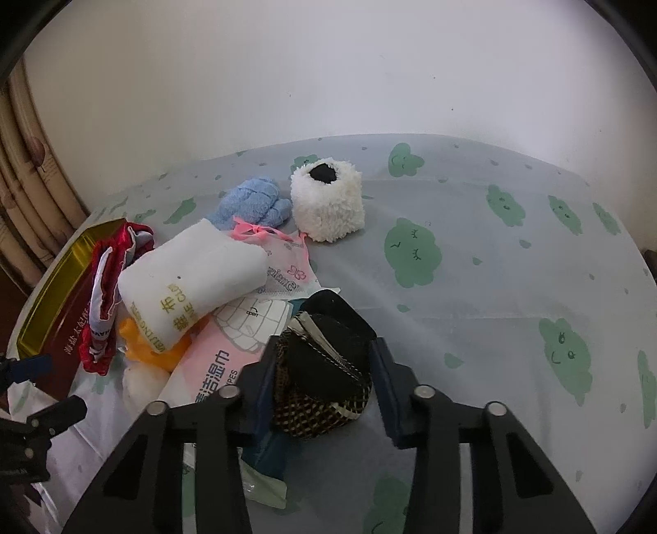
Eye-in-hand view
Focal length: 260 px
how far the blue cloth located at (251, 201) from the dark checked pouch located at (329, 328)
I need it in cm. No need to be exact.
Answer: Looks like 16 cm.
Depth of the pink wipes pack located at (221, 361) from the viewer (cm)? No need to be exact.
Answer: Estimated at 12 cm.
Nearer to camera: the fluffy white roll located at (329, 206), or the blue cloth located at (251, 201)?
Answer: The fluffy white roll, by the look of it.
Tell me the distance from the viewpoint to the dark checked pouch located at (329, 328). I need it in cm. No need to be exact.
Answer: That's 11 cm.
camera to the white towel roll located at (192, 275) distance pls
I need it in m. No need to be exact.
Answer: The depth is 0.12 m.
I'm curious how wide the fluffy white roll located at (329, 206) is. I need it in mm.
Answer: Best guess: 57 mm.
